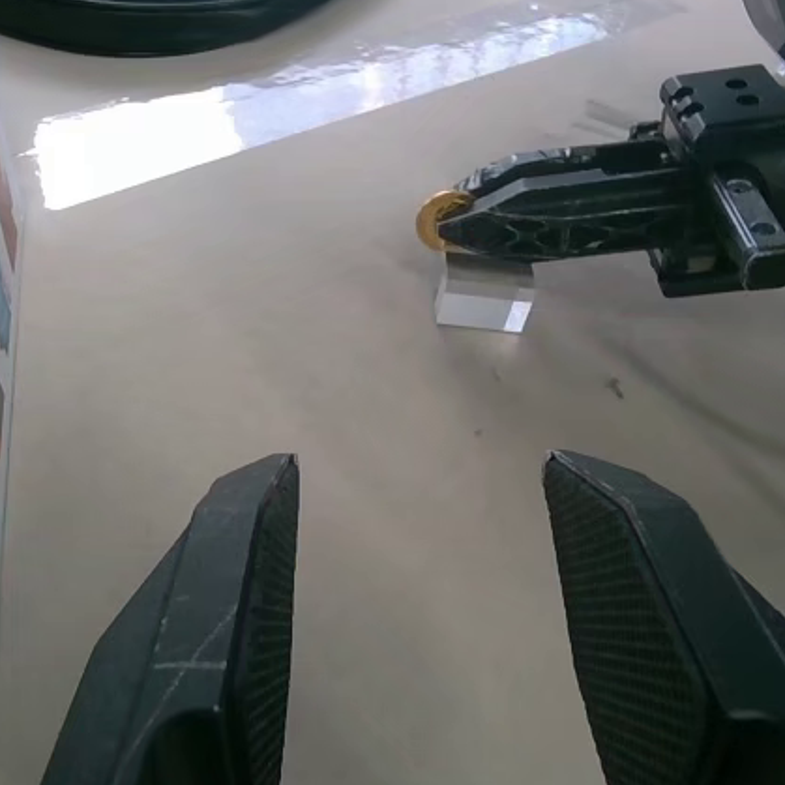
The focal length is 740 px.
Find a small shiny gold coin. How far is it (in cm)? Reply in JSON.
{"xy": [448, 203], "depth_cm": 21.7}
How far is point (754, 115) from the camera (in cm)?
18.5
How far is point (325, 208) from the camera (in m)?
0.24
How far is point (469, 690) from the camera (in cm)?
14.0
